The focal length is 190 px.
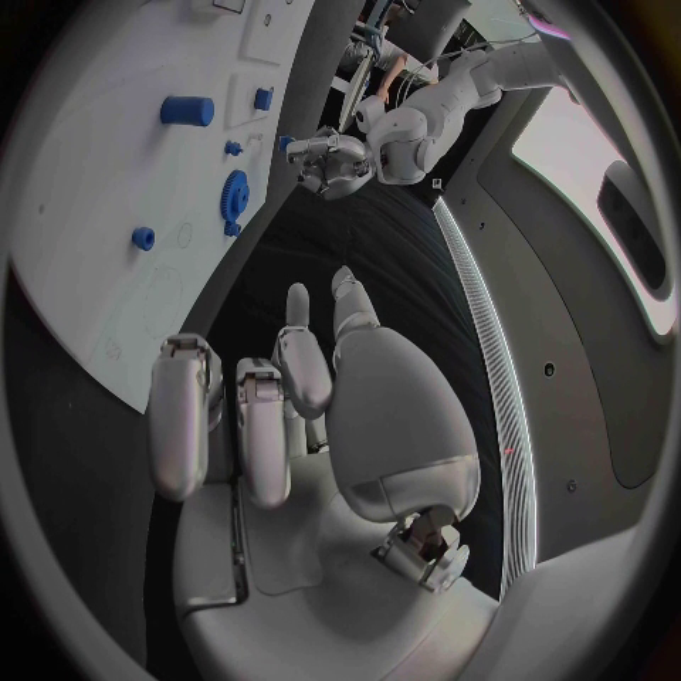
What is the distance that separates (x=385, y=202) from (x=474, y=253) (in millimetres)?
1082

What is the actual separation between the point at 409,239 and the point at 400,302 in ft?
2.590

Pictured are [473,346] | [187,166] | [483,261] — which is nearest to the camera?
[187,166]

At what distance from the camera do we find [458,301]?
4.774ft

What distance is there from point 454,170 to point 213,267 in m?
3.549

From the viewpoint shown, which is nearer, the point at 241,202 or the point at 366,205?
the point at 241,202

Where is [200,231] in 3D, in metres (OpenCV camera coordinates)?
(-0.164, -0.106, 0.184)

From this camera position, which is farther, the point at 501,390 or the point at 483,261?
the point at 483,261

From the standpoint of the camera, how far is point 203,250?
205mm

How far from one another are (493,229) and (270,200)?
2209 millimetres

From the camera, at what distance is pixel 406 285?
3.746 ft

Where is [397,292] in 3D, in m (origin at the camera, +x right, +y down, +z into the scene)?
(0.365, -0.223, 1.060)

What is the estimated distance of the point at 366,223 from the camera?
128.4 centimetres

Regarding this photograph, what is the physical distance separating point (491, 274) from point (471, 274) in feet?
0.729

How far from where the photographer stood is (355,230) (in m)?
1.164

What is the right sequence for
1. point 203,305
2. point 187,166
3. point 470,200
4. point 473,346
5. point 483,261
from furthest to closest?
point 470,200, point 483,261, point 473,346, point 203,305, point 187,166

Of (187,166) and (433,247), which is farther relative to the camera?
(433,247)

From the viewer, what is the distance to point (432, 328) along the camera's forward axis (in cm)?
107.4

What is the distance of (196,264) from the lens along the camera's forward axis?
200mm

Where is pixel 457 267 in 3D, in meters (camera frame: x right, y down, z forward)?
(1.377, -0.662, 1.828)

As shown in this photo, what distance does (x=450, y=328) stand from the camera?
118.4cm

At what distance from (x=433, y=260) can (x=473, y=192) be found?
4.420 ft

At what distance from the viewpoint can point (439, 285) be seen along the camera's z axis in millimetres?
1383
